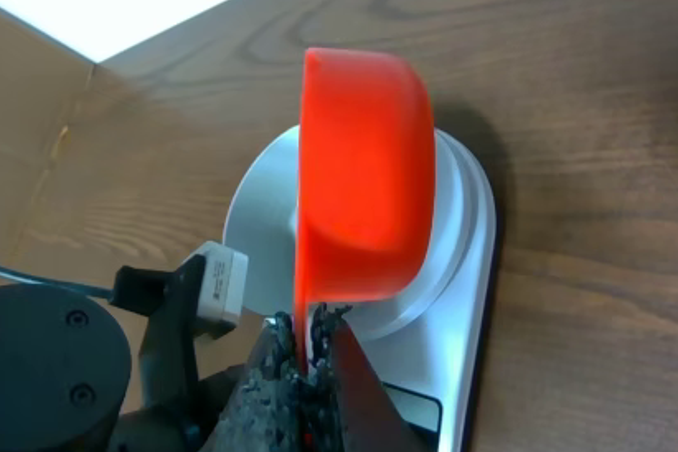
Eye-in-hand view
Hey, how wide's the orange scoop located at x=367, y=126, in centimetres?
~2.4 cm

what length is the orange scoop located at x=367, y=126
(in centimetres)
~4.7 cm

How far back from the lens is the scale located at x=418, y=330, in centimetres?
~28.6 cm

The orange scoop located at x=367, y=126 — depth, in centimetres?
~9.4 cm

